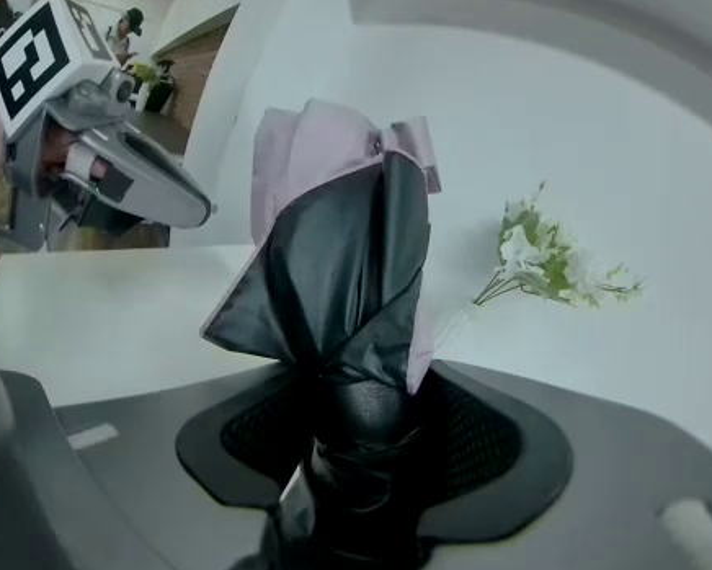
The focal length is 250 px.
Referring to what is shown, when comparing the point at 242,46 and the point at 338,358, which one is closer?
the point at 338,358

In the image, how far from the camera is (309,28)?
0.390 metres

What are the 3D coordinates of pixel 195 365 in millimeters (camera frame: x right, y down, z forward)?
(-171, 90, 241)

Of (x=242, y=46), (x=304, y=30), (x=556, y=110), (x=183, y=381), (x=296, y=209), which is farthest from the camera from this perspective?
(x=242, y=46)

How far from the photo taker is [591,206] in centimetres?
26.3

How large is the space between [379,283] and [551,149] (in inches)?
15.81

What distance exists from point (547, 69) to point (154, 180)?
0.543 meters

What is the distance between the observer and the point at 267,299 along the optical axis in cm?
10.0

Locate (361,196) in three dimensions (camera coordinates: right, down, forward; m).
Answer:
(0.002, -0.035, 0.093)

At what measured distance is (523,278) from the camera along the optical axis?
8.99 inches

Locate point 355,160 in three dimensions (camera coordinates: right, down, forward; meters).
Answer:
(-0.001, -0.053, 0.097)

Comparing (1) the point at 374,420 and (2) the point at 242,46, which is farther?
(2) the point at 242,46

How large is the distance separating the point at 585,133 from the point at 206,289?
0.619m

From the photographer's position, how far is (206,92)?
1.926 ft

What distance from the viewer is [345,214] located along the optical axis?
9.3 cm

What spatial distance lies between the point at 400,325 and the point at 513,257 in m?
0.197

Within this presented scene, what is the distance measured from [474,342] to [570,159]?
0.341 meters

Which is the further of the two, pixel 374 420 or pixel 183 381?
pixel 183 381

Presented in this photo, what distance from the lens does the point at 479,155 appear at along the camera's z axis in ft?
1.147

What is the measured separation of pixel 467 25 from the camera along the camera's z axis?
11.35 inches

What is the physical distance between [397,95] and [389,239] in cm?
49.5

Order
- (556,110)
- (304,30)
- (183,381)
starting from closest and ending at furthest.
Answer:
(183,381) → (556,110) → (304,30)

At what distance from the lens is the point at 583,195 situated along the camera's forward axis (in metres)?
0.267
